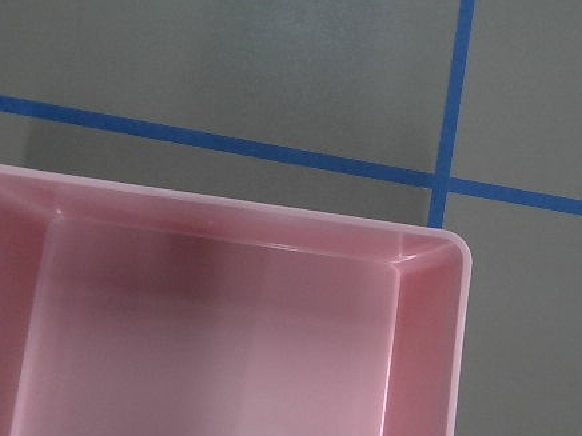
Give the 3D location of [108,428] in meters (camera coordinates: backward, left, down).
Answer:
(-0.379, 0.111, 0.129)

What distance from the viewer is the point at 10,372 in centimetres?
36.7

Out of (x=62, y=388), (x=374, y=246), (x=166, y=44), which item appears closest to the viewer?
(x=374, y=246)

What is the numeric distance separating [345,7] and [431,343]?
0.234 metres

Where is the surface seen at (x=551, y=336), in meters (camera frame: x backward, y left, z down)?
(-0.402, -0.174, 0.079)

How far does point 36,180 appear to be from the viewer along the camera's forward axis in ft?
0.993

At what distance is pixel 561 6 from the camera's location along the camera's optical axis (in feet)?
1.417

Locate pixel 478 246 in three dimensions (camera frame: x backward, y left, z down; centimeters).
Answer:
(-40.7, -12.6, 1.9)

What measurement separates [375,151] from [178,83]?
137 millimetres

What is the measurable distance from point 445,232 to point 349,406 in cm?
14.7

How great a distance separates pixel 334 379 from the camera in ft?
1.277

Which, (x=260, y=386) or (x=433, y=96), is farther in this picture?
(x=433, y=96)

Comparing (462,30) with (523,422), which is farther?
(462,30)

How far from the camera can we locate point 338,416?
1.267 feet

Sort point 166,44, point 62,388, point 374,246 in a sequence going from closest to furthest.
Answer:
point 374,246, point 62,388, point 166,44

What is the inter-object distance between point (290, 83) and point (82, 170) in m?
0.145

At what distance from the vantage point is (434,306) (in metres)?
0.332

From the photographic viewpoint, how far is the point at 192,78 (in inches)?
16.18

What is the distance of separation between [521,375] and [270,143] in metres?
0.226

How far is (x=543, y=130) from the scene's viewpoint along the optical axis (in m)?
0.420

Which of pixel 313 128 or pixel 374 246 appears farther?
pixel 313 128

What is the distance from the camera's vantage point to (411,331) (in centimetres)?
36.6

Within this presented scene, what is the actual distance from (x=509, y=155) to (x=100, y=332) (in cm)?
29.1
